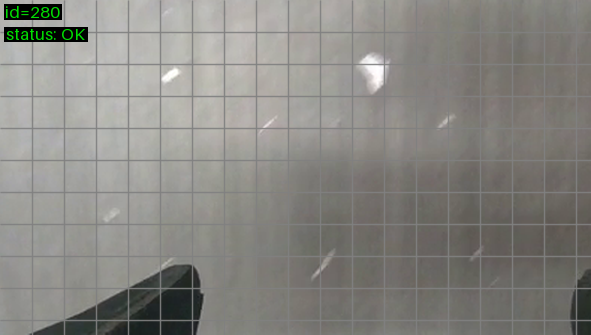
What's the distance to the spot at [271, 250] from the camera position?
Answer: Approximately 215 mm.
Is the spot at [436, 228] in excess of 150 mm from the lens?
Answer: Yes
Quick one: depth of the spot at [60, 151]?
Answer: It's 219 mm away.
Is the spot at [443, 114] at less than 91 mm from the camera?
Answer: No
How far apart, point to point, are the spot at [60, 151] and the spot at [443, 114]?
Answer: ~122 mm
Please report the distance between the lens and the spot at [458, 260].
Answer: Around 207 mm.
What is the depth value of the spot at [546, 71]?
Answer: The depth is 194 mm.
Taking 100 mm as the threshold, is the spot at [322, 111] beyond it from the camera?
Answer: Yes
